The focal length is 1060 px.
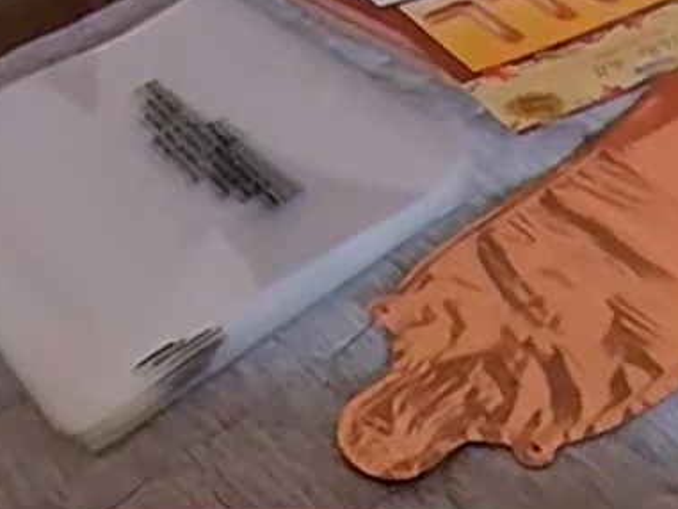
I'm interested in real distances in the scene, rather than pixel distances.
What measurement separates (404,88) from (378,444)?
217 millimetres

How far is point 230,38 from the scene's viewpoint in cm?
58.4

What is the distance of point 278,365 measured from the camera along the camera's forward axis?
0.440 metres

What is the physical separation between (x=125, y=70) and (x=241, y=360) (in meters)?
0.191

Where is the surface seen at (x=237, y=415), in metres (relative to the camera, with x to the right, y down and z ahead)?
(-0.039, 0.063, 0.428)

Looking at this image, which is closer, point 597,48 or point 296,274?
point 296,274

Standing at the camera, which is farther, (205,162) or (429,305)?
(205,162)

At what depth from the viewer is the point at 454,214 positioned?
1.633 ft

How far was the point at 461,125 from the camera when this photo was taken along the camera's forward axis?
0.532m

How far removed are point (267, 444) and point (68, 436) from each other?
74mm

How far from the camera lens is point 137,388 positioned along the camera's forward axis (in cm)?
42.2

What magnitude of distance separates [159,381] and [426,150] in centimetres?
17.2

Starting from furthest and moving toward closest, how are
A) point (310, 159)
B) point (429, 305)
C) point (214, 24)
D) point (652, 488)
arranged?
1. point (214, 24)
2. point (310, 159)
3. point (429, 305)
4. point (652, 488)

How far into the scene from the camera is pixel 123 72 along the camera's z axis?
21.81 inches

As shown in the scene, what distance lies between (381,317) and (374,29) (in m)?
0.208

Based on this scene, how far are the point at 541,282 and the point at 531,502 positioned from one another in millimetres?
107

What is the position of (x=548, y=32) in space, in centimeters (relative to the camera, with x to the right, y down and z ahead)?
(11.3, -11.9, 56.0)

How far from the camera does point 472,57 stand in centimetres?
54.3

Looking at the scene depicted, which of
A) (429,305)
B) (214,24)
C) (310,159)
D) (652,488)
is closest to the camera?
(652,488)

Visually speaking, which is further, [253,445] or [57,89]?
[57,89]

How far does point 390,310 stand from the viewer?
1.477 feet

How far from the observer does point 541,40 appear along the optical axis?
1.819 feet

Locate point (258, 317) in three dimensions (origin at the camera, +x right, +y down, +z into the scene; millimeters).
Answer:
(-33, 26, 449)
